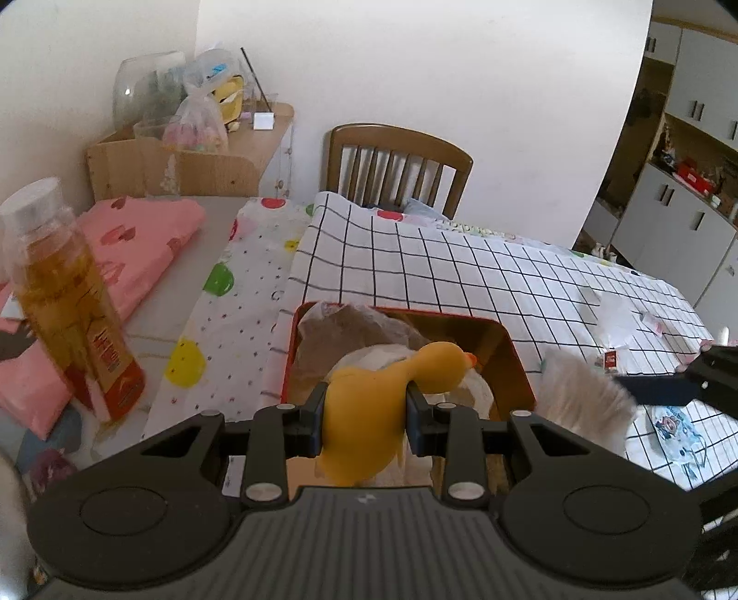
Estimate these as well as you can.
- Is the desk at pixel column 461, row 268 further back in the scene than the brown slatted wooden chair at pixel column 399, row 162? (Y/N)
- N.
- Depth of the tin at pixel column 508, row 351 from the viewer in inches? A rough figure will do. Tell me briefly.
- 11 inches, roughly.
- What's the depth of pixel column 458, row 95 in this frame in inches? A rough figure will do. Tell me briefly.
- 38 inches, roughly.
- Give me the range from the camera to pixel column 358, row 153. Report lengths in inches. A rough figure will do. Tell me briefly.
- Its depth is about 41 inches.
- Which is at a greater distance from the camera, pixel column 299, row 347 or pixel column 348, row 467? Tell me briefly.
- Pixel column 299, row 347 is further.
